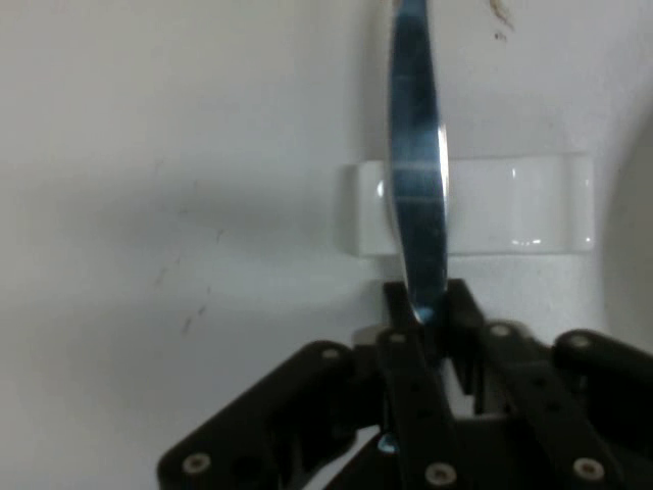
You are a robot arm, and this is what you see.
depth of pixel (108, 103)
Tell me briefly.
0.223 meters or so.
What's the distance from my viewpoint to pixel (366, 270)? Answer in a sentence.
Pixel (366, 270) sits about 0.214 meters away.
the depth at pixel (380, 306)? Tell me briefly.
Approximately 0.213 meters.
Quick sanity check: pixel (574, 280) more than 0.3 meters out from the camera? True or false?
false
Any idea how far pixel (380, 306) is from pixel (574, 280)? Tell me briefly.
Close to 0.065 meters.
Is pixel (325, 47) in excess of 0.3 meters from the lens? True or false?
false
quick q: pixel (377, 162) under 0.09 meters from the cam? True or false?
false
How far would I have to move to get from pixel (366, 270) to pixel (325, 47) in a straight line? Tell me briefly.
0.079 meters or so.
